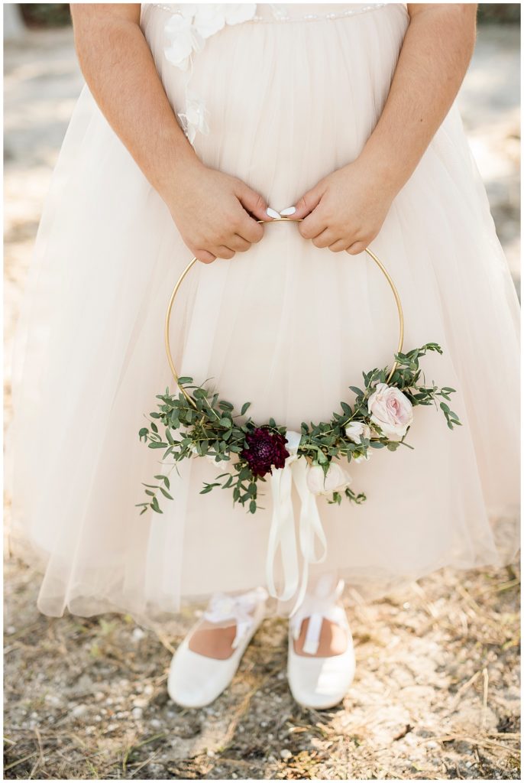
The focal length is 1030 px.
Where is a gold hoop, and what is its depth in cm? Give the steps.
Position in the image: (282, 220)
Edge pixels: (166, 319), (396, 290)
Apparent span = sqrt((396 - 166)^2 + (319 - 290)^2) = 232 px
Physical span: about 22.1 cm
Distance from the camera = focal length * physical span / apparent span = 1030 * 22.1 / 232 = 98.1 cm
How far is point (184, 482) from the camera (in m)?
1.059
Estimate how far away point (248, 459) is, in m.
0.994
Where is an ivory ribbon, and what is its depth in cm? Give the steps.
Position in the image: (288, 527)
Edge pixels: (291, 615), (294, 431)
Apparent span = sqrt((294 - 291)^2 + (615 - 431)^2) = 184 px
Physical span: about 18.9 cm
Distance from the camera = focal length * physical span / apparent span = 1030 * 18.9 / 184 = 105.8 cm
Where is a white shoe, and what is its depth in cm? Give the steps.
Position in the image: (319, 670)
Edge pixels: (318, 708), (322, 578)
Apparent span = sqrt((322 - 318)^2 + (708 - 578)^2) = 130 px
Physical span: about 15.3 cm
Distance from the camera = focal length * physical span / apparent span = 1030 * 15.3 / 130 = 121.2 cm
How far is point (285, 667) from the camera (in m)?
1.237
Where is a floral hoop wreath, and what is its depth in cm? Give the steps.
Position in the image: (289, 446)
Edge pixels: (145, 489), (449, 398)
Apparent span = sqrt((449 - 145)^2 + (489 - 398)^2) = 317 px
Physical span: about 31.0 cm
Distance from the camera = focal length * physical span / apparent span = 1030 * 31.0 / 317 = 100.7 cm
